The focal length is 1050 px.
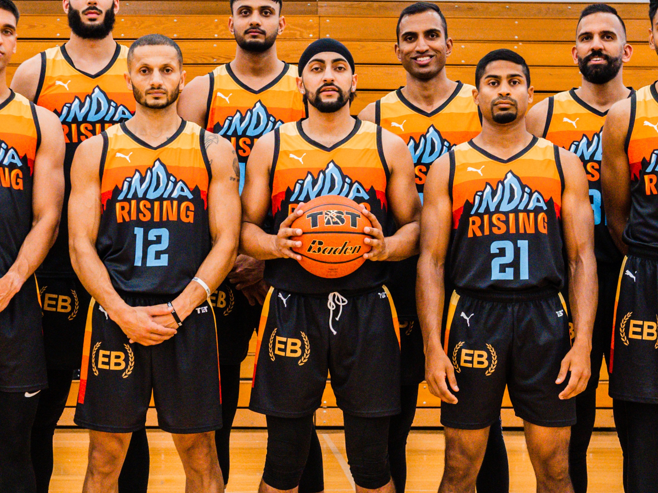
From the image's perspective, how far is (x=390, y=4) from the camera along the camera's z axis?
34.2ft

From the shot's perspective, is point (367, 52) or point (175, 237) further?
point (367, 52)

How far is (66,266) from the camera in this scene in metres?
4.52

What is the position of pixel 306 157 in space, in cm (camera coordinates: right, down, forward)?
(-9, -36, 420)

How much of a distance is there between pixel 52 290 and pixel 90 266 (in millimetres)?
636

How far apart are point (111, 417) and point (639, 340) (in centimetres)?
204

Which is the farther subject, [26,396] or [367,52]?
[367,52]

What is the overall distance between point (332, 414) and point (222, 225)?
607cm

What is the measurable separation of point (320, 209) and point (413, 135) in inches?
37.6

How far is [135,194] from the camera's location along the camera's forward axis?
13.3ft

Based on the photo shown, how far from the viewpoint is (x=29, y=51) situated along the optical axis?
9900 mm

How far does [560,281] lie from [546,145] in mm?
550

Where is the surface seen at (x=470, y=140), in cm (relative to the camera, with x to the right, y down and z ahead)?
(58, -44, 439)

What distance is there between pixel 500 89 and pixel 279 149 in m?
0.90

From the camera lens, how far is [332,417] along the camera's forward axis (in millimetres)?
9930

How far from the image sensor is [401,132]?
480 cm

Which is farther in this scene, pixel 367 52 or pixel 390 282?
pixel 367 52

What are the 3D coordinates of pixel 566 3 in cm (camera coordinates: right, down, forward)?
(231, -239, 1056)

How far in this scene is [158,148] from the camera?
13.5 feet

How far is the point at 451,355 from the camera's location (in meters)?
4.13

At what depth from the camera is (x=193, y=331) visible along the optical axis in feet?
13.2
